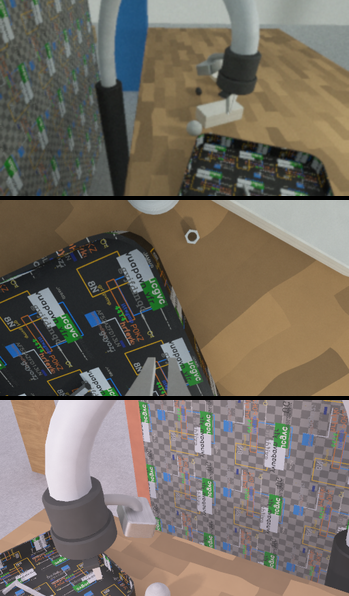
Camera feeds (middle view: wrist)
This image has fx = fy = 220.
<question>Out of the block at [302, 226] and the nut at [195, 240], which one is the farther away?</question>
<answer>The nut is deeper.</answer>
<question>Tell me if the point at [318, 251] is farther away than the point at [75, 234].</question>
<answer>no</answer>
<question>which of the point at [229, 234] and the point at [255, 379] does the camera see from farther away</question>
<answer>It's the point at [255, 379].</answer>
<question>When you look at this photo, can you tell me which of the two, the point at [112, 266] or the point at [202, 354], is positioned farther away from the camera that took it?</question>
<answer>The point at [202, 354] is deeper.</answer>
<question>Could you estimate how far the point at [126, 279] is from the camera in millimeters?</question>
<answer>180 millimetres or so.</answer>
